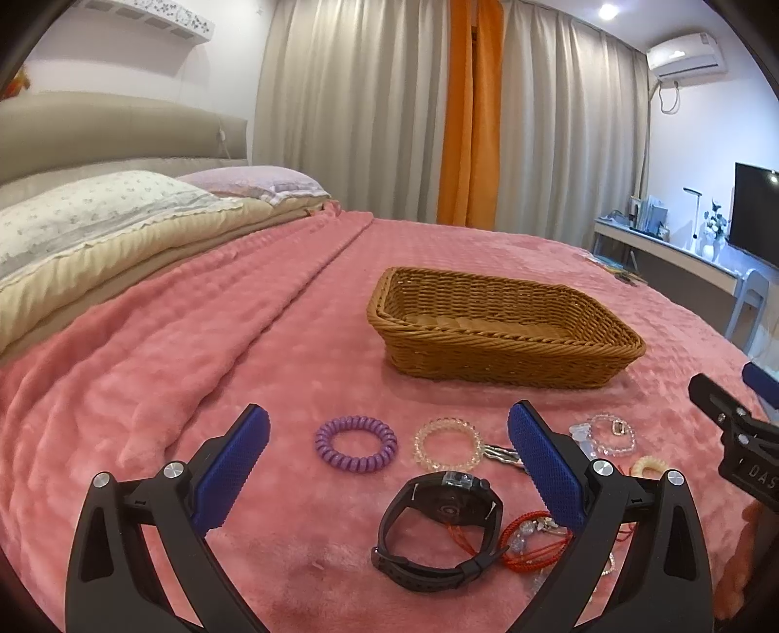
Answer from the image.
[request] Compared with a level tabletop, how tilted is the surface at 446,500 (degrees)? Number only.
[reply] 80
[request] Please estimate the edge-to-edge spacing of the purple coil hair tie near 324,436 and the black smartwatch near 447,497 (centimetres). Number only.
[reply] 3.3
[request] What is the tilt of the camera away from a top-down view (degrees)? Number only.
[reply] 66
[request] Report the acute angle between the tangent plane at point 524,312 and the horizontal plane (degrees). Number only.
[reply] 59
